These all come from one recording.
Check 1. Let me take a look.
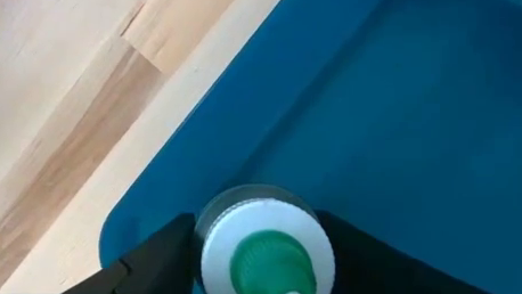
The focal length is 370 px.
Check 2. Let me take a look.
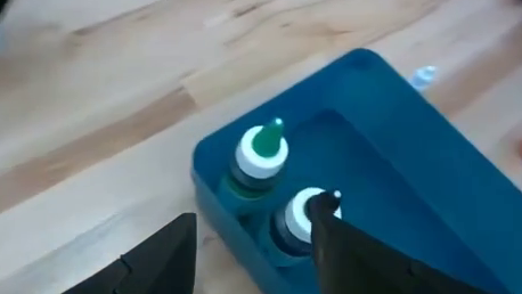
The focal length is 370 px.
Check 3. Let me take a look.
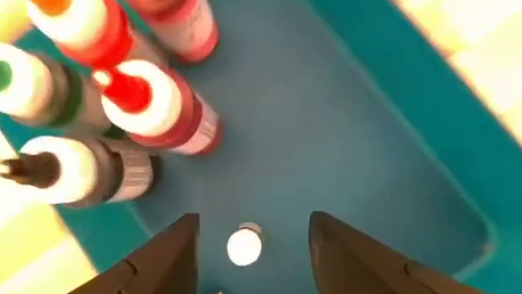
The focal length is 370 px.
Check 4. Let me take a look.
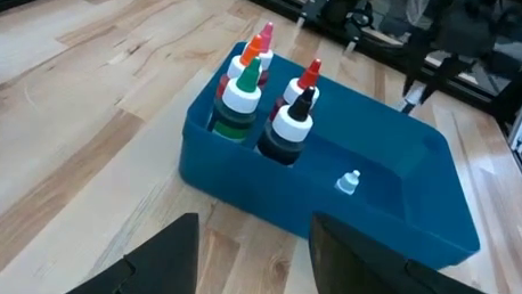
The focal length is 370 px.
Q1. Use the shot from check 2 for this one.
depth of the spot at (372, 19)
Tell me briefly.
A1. About 0.441 metres.

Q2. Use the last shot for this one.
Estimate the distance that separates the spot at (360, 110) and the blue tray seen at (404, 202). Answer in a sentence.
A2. I get 0.113 metres.

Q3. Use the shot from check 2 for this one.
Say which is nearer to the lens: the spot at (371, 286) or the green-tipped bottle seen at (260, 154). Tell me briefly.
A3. Closer: the spot at (371, 286)

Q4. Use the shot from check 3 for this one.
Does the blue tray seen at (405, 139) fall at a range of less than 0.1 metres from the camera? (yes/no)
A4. No

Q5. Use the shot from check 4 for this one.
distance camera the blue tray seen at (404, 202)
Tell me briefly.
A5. About 0.427 metres.

